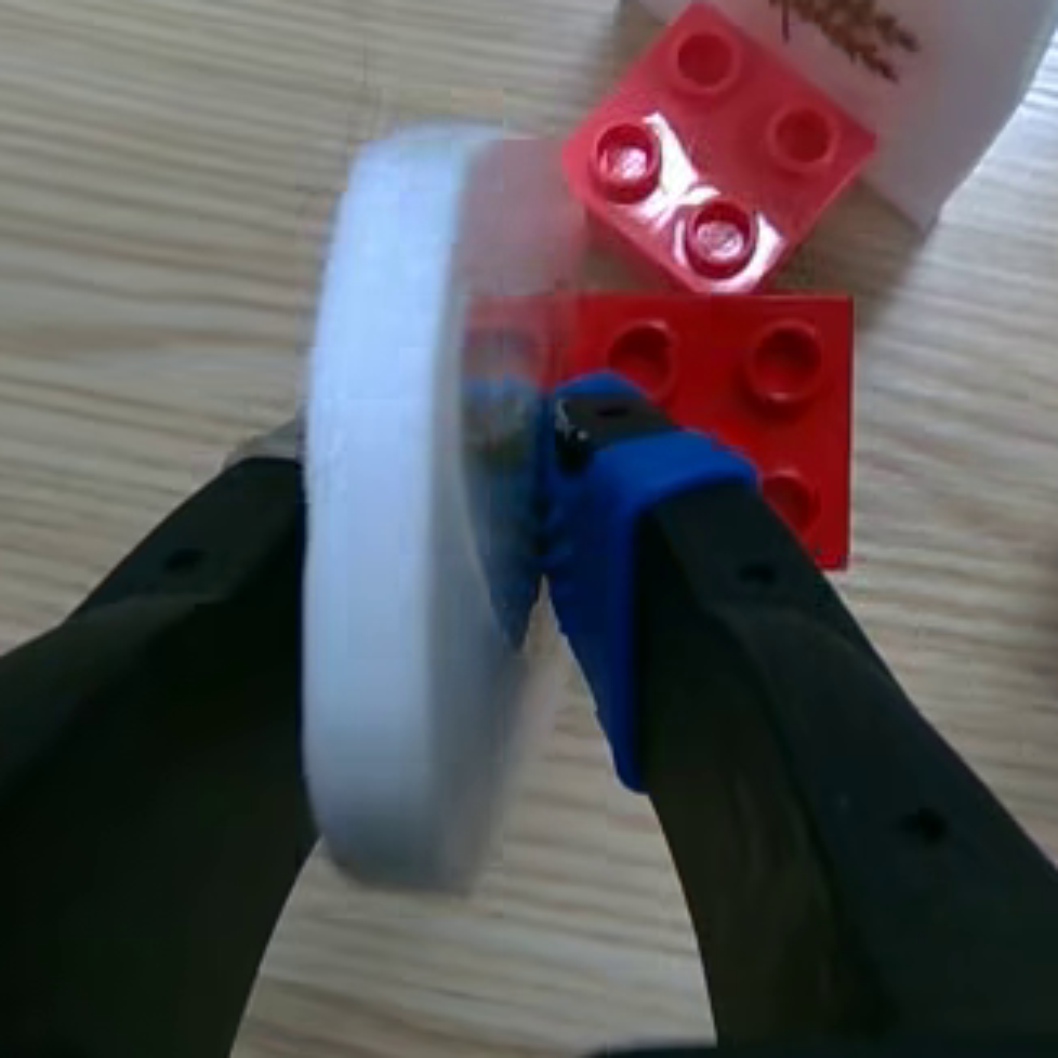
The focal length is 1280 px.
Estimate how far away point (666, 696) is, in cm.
9.8
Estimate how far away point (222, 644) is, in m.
0.086
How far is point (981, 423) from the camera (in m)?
0.186
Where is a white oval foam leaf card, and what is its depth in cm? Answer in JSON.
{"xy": [452, 251], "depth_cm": 8.4}
